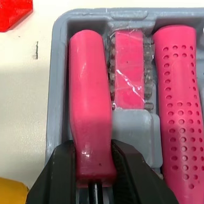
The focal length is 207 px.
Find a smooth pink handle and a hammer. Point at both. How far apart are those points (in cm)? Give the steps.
Smooth pink handle: pixel (89, 91), depth ≈ 10.0 cm
Hammer: pixel (177, 96), depth ≈ 10.3 cm
Offset across the image ≈ 4.5 cm
Depth offset = 10.3 - 10.0 = 0.3 cm
Distance = √(offset across the image² + depth offset²) = √(4.5² + 0.3²) = 4.5 cm
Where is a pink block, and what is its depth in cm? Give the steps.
Pixel: (130, 64)
Edges: (114, 69), (143, 69)
Apparent size = 143 - 114 = 29 px
Physical size ≈ 1.6 cm
Distance from the camera = focal length · physical size / apparent size = 207 · 1.6 / 29 = 11.4 cm
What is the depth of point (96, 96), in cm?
9.9
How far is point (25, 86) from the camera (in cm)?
12.7
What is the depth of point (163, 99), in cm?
10.6
